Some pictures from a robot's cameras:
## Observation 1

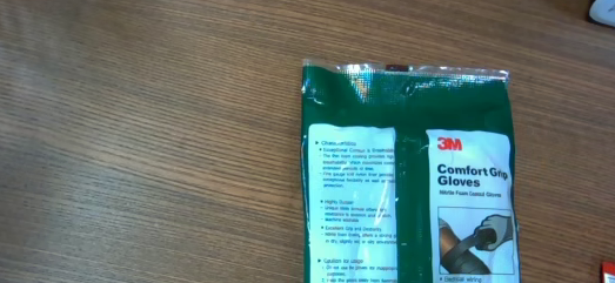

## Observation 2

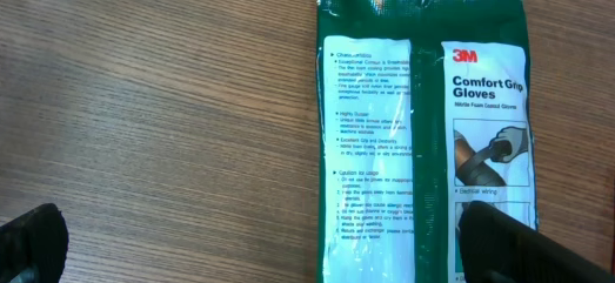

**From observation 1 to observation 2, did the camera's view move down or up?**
down

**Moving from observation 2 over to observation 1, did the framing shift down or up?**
up

